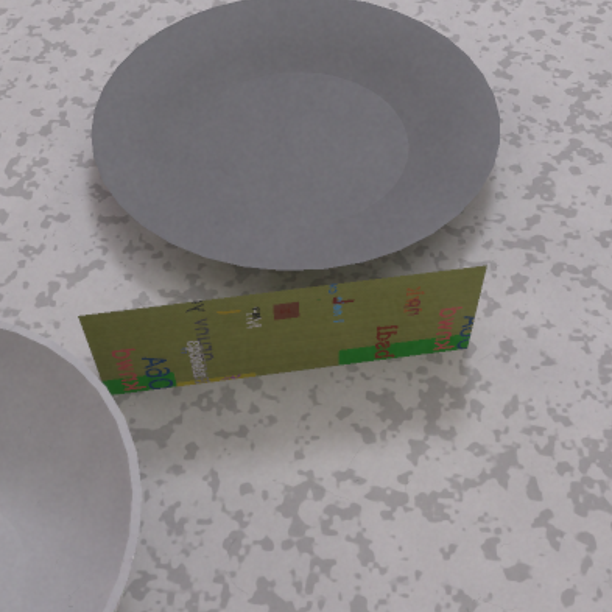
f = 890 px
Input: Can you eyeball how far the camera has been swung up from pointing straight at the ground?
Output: approx. 38°
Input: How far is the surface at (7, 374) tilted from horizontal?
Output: approx. 63°
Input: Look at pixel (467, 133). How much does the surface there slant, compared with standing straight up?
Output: approx. 63°
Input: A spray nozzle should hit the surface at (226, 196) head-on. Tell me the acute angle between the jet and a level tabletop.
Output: approx. 90°
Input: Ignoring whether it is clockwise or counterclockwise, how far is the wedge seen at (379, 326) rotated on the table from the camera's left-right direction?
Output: approx. 8°
